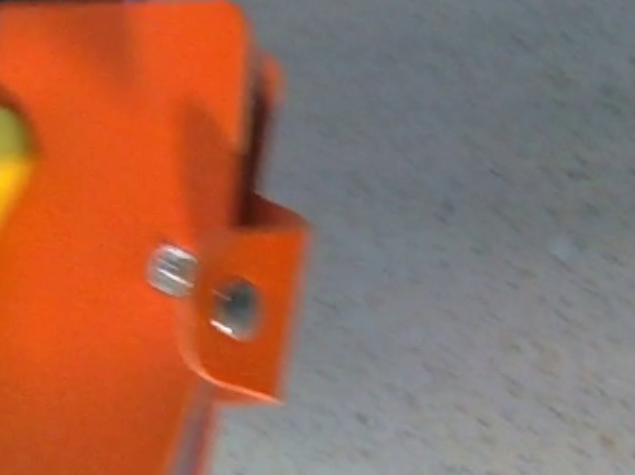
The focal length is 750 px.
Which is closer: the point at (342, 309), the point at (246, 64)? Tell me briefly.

Closer: the point at (246, 64)

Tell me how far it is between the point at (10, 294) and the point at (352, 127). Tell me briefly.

roughly 289 mm

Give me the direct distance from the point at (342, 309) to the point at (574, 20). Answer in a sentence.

The distance is about 172 mm.

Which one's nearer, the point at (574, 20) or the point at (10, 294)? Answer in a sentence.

Pretty sure it's the point at (10, 294).

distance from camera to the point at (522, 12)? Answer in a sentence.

The depth is 360 mm.

